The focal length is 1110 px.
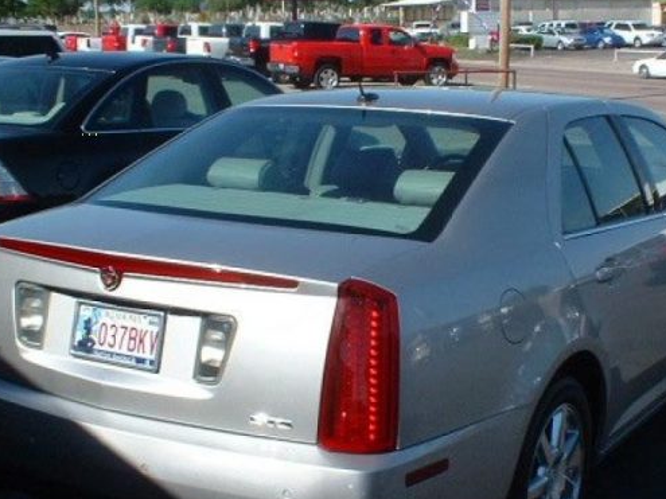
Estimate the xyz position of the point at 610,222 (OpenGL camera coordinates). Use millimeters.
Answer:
(1063, 103, -4243)

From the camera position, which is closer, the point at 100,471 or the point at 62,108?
the point at 100,471

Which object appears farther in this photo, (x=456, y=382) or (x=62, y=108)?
(x=62, y=108)

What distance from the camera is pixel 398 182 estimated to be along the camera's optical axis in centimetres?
384

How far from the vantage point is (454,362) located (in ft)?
10.3

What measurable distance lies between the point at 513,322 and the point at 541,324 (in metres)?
0.17

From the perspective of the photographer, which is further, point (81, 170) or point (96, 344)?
point (81, 170)

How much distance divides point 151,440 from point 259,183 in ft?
4.12

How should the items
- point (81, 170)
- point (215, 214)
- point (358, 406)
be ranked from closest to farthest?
point (358, 406)
point (215, 214)
point (81, 170)

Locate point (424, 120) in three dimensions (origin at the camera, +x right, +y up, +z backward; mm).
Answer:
(341, 481, -4136)

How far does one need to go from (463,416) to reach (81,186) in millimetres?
4147

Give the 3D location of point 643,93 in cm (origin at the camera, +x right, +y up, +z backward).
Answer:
(982, 493, -3499)

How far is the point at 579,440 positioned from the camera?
3876 mm

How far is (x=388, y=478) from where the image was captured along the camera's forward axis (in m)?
2.90

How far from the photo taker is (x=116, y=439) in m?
3.16

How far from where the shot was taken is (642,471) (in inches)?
187

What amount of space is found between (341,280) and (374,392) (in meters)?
0.32

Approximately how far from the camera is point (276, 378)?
2.99m

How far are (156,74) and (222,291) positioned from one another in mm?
4796

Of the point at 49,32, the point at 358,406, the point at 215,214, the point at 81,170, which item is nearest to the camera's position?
the point at 358,406

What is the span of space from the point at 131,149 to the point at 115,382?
4.13m

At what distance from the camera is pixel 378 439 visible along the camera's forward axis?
294 cm

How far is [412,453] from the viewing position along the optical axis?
2.98 meters
